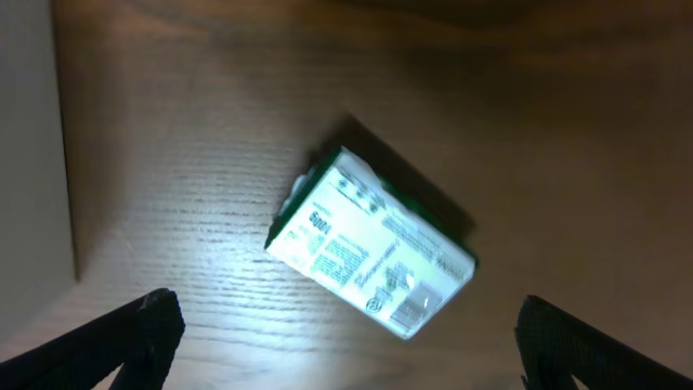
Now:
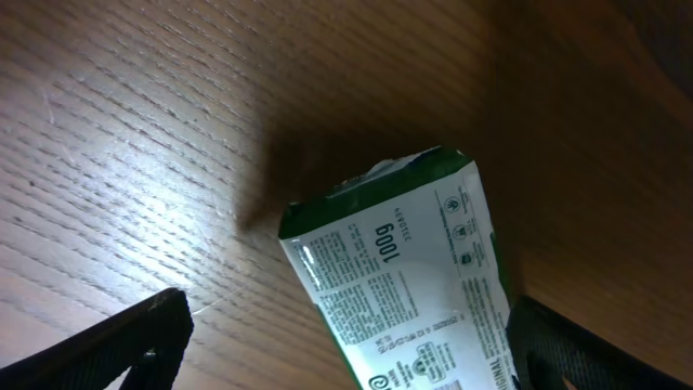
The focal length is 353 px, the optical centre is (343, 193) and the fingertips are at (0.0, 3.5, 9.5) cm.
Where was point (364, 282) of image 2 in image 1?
[323, 251]
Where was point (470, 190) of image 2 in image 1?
[349, 169]
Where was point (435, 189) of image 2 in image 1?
[327, 180]
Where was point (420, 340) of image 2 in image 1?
[381, 269]
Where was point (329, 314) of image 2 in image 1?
[317, 279]
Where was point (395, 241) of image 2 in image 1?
[323, 219]
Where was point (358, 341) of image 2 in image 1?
[342, 286]
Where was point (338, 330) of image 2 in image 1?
[327, 285]
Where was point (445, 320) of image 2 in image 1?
[388, 250]
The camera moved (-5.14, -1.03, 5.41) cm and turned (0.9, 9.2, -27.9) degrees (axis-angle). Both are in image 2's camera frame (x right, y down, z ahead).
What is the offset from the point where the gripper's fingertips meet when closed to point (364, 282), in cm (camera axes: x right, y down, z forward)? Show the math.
Match in image 1: (323, 251)
Lens distortion: small
With the camera's turn undone = (323, 251) rotated by (-0.9, -9.2, 27.9) degrees = (240, 228)
Parallax in x = 240 − 364 = -124 px
Pixels from centre = 240 − 343 = -103 px
Depth = (focal length × move right − pixels from centre × move ahead) / parallax = (353 × (-5.14) − (-103) × 5.41) / (-124) = (-1814.42 − (-557.23)) / (-124) = -1257.19 / (-124) = 10.1 cm
Right of the camera = (x − centre x) × depth / focal length = (364 − 343) × 10.1 / 353 = 0.6 cm
Down from the camera = (y − centre y) × depth / focal length = (282 − 193) × 10.1 / 353 = 2.5 cm
From the fingertips = (right, down, depth) − fingertips = (0.6, 2.5, 10.1) − (0.0, 3.5, 9.5) = (0.6, -1.0, 0.6) cm
Between the fingers? maybe
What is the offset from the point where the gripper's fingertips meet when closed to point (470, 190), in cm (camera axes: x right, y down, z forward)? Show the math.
Match in image 1: (349, 169)
Lens distortion: small
With the camera's turn undone = (349, 169) rotated by (-0.9, -9.2, 27.9) degrees = (304, 166)
Parallax in x = 304 − 470 = -166 px
Pixels from centre = 304 − 343 = -39 px
Depth = (focal length × move right − pixels from centre × move ahead) / parallax = (353 × (-5.14) − (-39) × 5.41) / (-166) = (-1814.42 − (-210.99)) / (-166) = -1603.43 / (-166) = 9.7 cm
Right of the camera = (x − centre x) × depth / focal length = (470 − 343) × 9.7 / 353 = 3.5 cm
Down from the camera = (y − centre y) × depth / focal length = (190 − 193) × 9.7 / 353 = -0.1 cm
From the fingertips = (right, down, depth) − fingertips = (3.5, -0.1, 9.7) − (0.0, 3.5, 9.5) = (3.5, -3.6, 0.2) cm
Between the fingers? no
